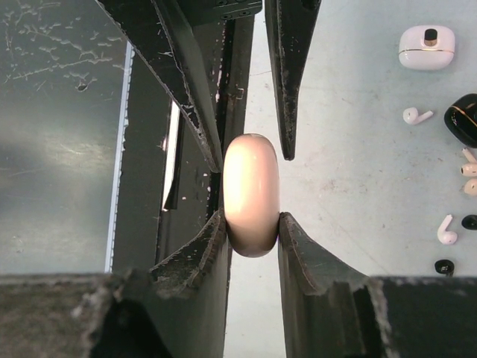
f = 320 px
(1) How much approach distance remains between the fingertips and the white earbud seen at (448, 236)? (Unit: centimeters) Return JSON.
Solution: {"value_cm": 8.2}
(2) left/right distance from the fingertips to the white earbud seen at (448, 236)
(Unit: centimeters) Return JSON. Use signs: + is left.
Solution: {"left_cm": -20.1}
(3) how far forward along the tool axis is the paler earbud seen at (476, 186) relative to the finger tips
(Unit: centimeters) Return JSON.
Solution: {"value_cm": 12.1}
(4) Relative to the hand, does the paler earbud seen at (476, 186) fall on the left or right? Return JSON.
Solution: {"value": "right"}
